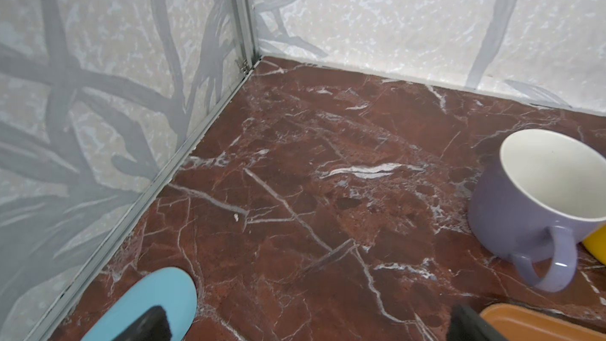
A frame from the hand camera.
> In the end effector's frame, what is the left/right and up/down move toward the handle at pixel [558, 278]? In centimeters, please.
17.6 cm to the right / 7.1 cm down
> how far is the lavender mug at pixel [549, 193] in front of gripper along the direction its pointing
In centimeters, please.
~16.2 cm
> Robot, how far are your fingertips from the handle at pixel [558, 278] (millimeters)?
~206 mm
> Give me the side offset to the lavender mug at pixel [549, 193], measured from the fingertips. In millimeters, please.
229 mm to the right
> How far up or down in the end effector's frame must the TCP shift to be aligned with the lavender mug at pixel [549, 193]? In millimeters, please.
59 mm down
